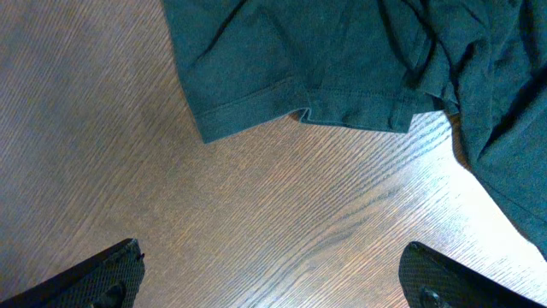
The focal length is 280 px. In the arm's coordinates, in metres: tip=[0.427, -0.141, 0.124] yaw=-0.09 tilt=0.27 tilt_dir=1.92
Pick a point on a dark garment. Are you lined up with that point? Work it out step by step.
Dark garment: at (360, 63)
Where the gripper would land: (290, 166)
Gap right in the picture ≈ 0.048 m
Gap up in the picture ≈ 0.078 m
Picture right, in the arm's axes = (cos(yaw), sin(yaw)) = (cos(-0.09), sin(-0.09)) = (0.996, -0.090)
Picture up, in the arm's axes = (-sin(yaw), cos(yaw)) = (0.090, 0.996)
Move = gap right · picture right + gap up · picture up = 0.048 · (0.996, -0.090) + 0.078 · (0.090, 0.996) = (0.055, 0.073) m
New position = tip + move = (0.427, -0.141) + (0.055, 0.073) = (0.482, -0.068) m
Length of the move = √(0.055² + 0.073²) = 0.091 m
Lined up (within 0.02 m)? 0.091 ≥ 0.02, so no
